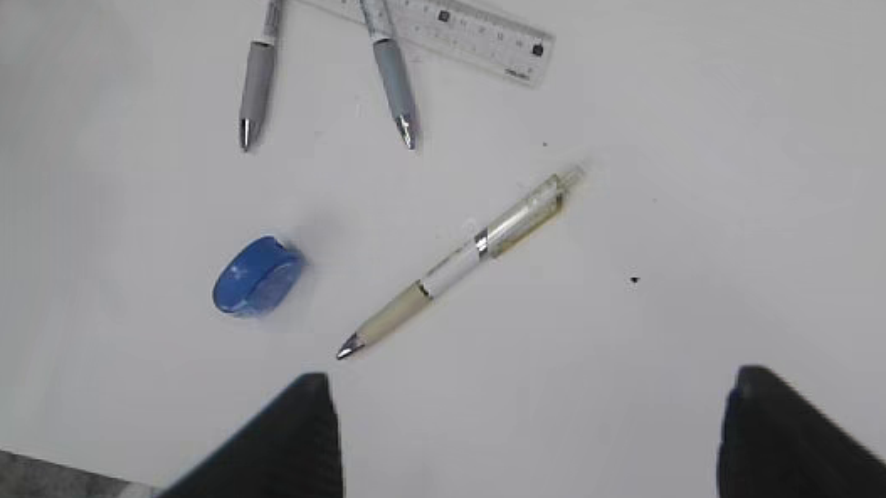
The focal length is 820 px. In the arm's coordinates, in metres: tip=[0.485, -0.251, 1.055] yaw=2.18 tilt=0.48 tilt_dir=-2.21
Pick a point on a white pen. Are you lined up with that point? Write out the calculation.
White pen: pixel (523, 217)
Going straight down, the gripper lands at: (609, 284)
Offset right in the picture: about -0.041 m
Offset up in the picture: about 0.032 m
Picture right, in the arm's axes = (cos(yaw), sin(yaw)) = (cos(2.18), sin(2.18)) = (-0.572, 0.820)
Picture up, in the arm's axes = (-sin(yaw), cos(yaw)) = (-0.820, -0.572)
Move = offset right * picture right + offset up * picture up = -0.041 * (-0.572, 0.820) + 0.032 * (-0.820, -0.572) = (-0.003, -0.052) m
Goal = tip + move = (0.485, -0.251) + (-0.003, -0.052) = (0.482, -0.303) m
Distance to move = sqrt((-0.003)^2 + (-0.052)^2) = 0.052 m
Lined up (within 0.02 m)? 0.052 >= 0.02, so no
